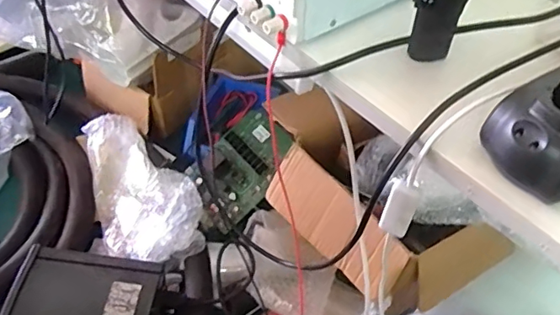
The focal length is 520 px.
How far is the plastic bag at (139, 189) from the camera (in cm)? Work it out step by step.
Endpoints: (125, 117), (125, 258)
Physical size ≈ 22.6 cm
Apparent size = 258 - 117 = 141 px
Distance = focal length × physical size / apparent size = 520 × 22.6 / 141 = 83.3 cm
